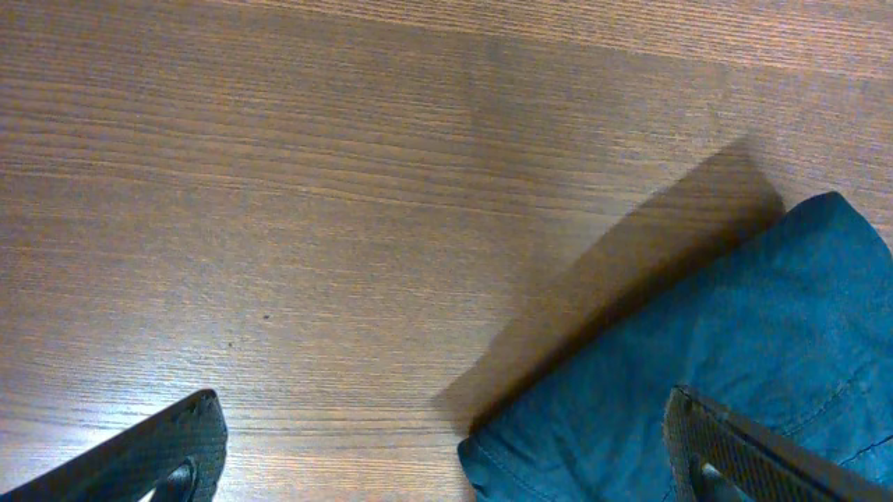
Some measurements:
1. Could you estimate how far the fabric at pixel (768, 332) is from the camera (metres)?
0.263
2. Left or right of the claw is the fabric?
right
